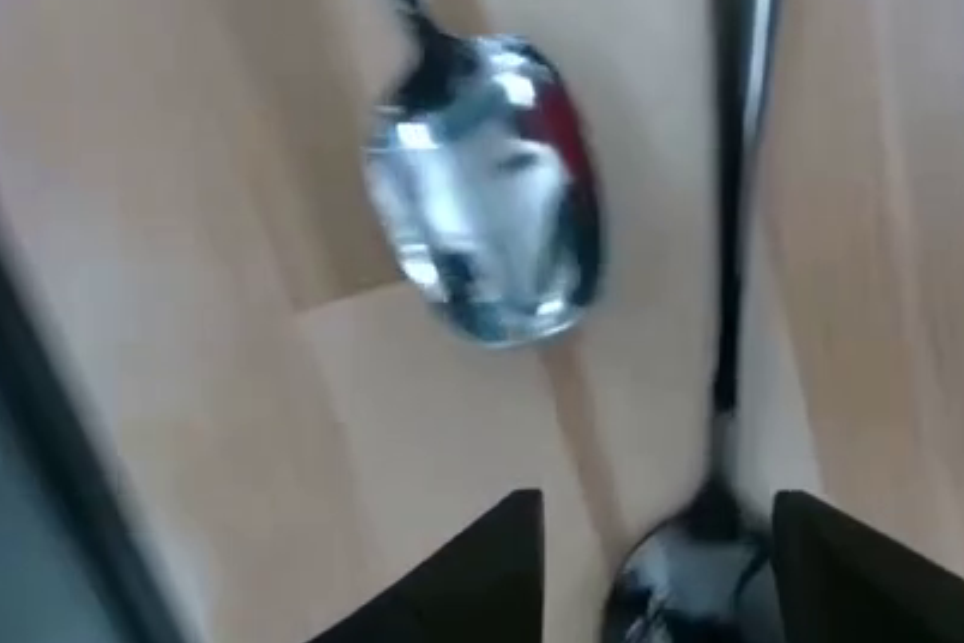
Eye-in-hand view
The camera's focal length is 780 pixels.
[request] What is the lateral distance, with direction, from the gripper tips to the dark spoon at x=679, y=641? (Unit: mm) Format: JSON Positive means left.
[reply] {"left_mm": -7}
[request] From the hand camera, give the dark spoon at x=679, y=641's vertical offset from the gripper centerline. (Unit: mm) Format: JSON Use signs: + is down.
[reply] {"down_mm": 40}
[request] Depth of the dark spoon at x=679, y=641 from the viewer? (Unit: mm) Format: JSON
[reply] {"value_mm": 148}
